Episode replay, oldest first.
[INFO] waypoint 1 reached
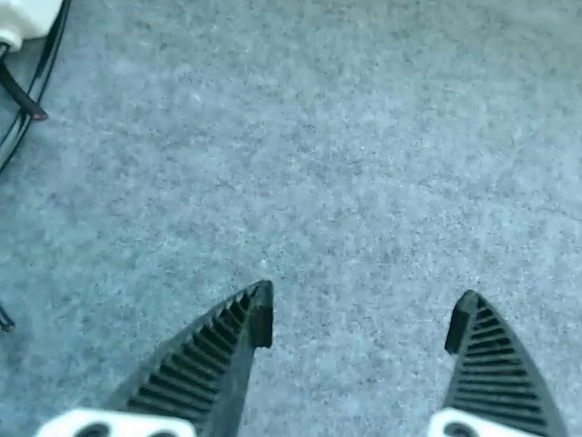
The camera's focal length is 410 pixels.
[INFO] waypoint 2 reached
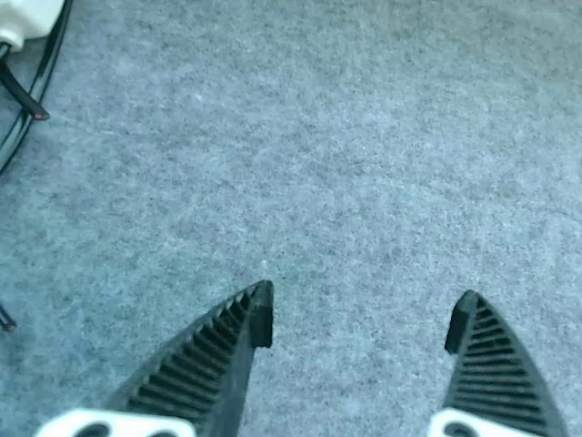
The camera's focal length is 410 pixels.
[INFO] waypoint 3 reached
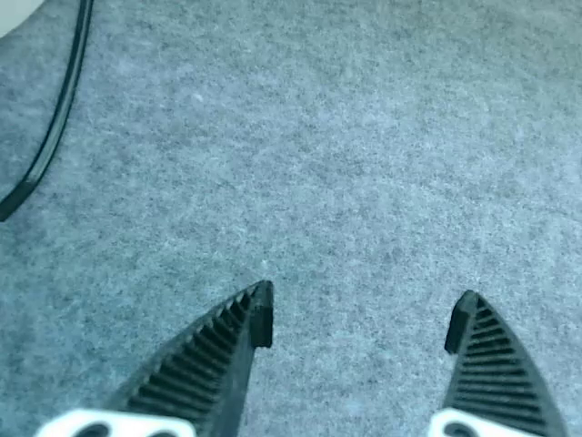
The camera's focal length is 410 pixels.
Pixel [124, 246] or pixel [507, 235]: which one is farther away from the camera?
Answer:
pixel [507, 235]
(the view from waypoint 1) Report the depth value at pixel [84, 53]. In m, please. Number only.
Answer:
0.184
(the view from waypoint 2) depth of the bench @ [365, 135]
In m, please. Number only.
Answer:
0.202
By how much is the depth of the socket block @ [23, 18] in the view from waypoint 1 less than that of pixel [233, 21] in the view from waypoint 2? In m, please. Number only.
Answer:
0.050
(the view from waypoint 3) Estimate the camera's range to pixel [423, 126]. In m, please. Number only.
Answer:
0.213
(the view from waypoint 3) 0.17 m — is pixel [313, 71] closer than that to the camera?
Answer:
no
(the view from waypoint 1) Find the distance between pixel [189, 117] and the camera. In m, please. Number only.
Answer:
0.184
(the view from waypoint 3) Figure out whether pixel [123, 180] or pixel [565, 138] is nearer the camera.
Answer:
pixel [123, 180]
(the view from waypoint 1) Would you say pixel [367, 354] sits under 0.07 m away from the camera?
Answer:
no
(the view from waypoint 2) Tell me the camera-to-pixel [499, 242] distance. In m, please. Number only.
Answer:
0.197
